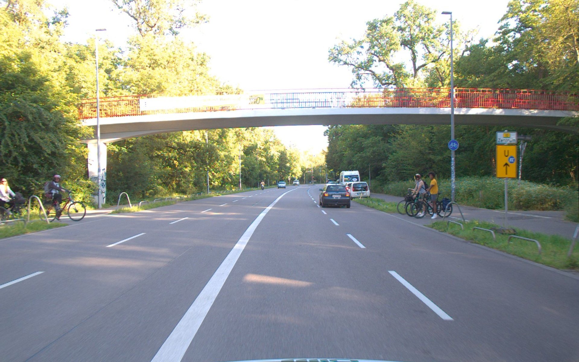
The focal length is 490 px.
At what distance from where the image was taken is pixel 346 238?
43.7 ft

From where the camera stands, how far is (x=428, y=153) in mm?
43308

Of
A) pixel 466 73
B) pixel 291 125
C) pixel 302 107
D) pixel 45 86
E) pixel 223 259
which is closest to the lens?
pixel 223 259

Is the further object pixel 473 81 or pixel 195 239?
pixel 473 81

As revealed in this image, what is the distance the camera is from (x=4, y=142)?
953 inches

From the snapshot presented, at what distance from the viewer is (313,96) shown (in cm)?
3183

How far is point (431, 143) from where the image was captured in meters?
43.0

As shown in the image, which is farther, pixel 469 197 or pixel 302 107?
pixel 302 107

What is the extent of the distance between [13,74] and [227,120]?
1235 cm

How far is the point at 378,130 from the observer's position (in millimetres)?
56172

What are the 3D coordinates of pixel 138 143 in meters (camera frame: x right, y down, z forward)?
(-12.97, -2.76, 40.44)

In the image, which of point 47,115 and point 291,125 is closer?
point 47,115

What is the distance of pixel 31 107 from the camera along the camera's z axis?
76.0 ft

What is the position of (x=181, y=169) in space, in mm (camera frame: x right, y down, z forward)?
(-12606, -847, 54501)

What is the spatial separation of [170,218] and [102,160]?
1554 centimetres

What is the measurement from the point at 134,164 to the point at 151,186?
4.49 meters

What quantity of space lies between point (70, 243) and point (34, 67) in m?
16.5

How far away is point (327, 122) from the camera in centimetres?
3324

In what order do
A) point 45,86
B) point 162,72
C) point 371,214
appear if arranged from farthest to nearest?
point 162,72
point 45,86
point 371,214

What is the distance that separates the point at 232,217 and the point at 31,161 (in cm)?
1135

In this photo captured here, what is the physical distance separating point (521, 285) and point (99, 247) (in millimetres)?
8744

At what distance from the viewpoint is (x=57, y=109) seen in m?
25.5

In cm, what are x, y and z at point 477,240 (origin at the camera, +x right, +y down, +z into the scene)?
(484, 158, 1285)
